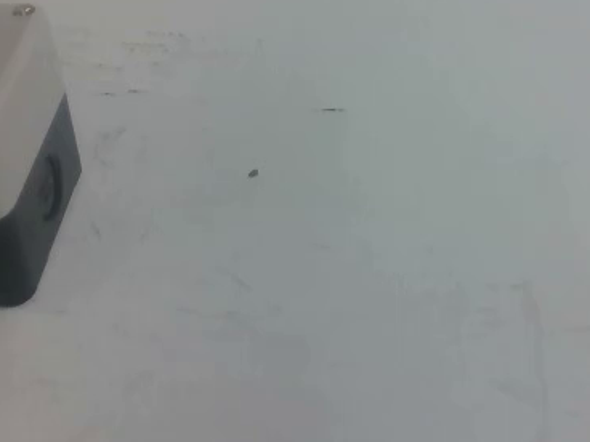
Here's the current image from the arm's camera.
Input: Of the spot at (226, 377) and the spot at (403, 92), which one is farther from the camera?
Output: The spot at (403, 92)
Input: Of the spot at (473, 34) and the spot at (565, 423), which one is farther from the camera?
Output: The spot at (473, 34)
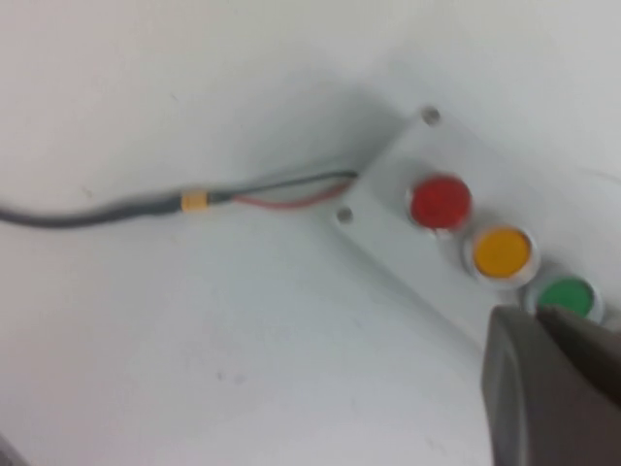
Input: Of the spot at (530, 450) and the spot at (362, 149), which one is farther from the camera?
Output: The spot at (362, 149)
Input: Of the spot at (231, 360) and the spot at (496, 205), which one is farther from the camera?
Output: The spot at (231, 360)
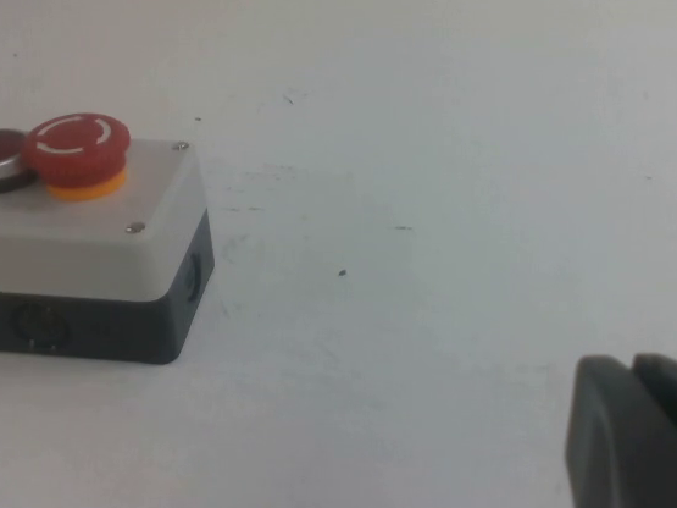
Input: Of the spot at (608, 222) and the spot at (18, 426), which one is farther from the camera?
Output: The spot at (608, 222)
Input: Of the spot at (676, 16) and the spot at (44, 364), which one is farther from the camera?
Output: The spot at (676, 16)
